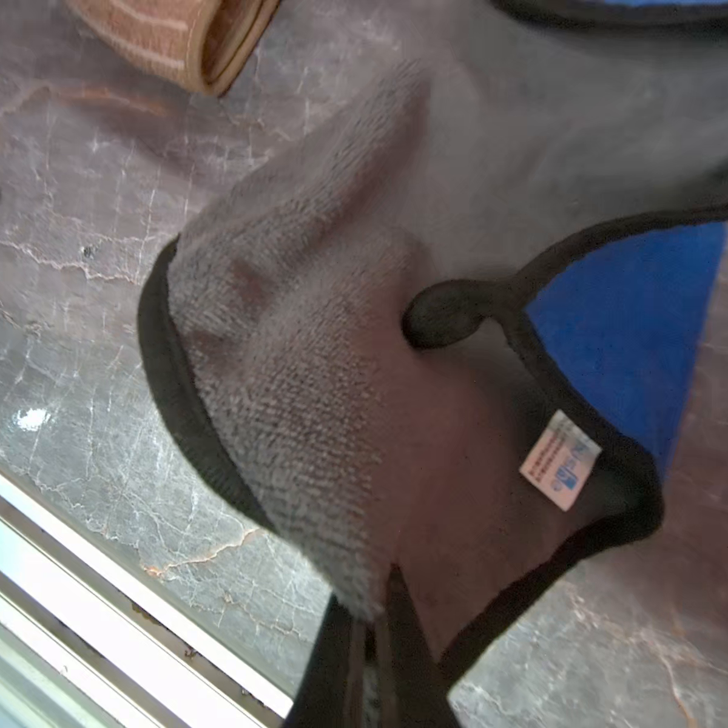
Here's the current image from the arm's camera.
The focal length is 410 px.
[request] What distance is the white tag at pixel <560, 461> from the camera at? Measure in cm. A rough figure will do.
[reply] 17
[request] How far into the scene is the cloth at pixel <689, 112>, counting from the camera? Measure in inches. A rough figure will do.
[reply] 7
